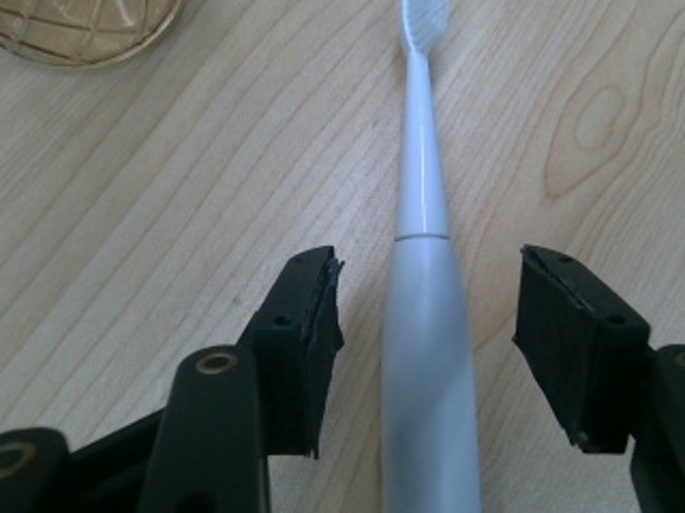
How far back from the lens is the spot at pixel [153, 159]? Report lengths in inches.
It's about 6.0in away.

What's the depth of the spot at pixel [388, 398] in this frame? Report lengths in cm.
11.9cm from the camera.

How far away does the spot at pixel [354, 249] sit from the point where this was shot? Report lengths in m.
It's about 0.142m away.

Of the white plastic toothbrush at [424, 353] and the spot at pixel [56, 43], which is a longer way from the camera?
The spot at pixel [56, 43] is more distant.

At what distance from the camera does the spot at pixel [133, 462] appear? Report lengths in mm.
Close to 67mm.

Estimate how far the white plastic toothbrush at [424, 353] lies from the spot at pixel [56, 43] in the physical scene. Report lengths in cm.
Approximately 14.2cm.

